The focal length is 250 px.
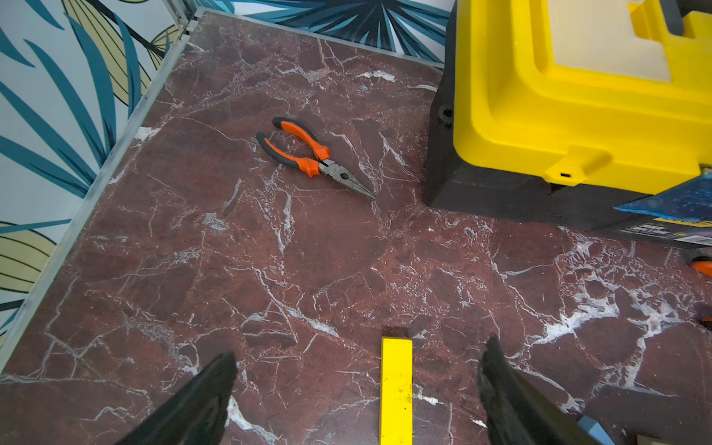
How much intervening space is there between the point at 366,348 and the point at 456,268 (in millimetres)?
132

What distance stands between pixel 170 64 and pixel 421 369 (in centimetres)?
50.1

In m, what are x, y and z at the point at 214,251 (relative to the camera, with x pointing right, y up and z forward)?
(-0.161, -0.032, 0.284)

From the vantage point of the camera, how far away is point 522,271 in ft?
0.96

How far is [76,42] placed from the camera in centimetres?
30.0

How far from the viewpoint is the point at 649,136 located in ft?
0.48

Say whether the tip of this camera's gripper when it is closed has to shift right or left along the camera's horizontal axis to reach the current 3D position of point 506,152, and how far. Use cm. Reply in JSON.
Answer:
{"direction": "right", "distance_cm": 9.6}

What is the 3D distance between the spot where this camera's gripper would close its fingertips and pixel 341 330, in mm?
181

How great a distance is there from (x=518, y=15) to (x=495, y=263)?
226mm

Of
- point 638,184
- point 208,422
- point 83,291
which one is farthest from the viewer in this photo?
point 83,291

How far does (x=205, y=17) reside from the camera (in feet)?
1.25

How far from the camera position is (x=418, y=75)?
0.37 metres

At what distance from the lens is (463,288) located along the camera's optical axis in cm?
28.3

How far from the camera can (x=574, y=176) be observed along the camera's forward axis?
17.2cm

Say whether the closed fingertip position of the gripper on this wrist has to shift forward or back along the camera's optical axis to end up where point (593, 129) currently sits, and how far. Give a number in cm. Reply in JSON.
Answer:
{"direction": "forward", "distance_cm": 5.3}

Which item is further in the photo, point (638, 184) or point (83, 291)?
point (83, 291)

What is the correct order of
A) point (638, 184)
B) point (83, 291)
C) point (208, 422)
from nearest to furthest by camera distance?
point (208, 422) < point (638, 184) < point (83, 291)

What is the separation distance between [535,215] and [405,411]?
23.7 centimetres

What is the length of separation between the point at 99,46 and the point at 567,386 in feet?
2.21

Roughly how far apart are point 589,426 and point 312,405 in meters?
0.27

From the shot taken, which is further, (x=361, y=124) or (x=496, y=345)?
(x=361, y=124)

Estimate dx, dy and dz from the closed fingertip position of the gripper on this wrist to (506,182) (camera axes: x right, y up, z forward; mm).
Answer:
(116, 78, 96)

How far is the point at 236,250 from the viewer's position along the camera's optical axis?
11.21 inches

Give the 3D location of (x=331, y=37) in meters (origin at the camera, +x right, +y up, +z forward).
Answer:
(-0.039, 0.279, 0.404)

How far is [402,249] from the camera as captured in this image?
293 mm

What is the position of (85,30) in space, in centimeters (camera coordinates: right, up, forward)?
(-33.2, 22.0, 30.6)

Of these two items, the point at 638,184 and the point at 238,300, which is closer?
the point at 638,184
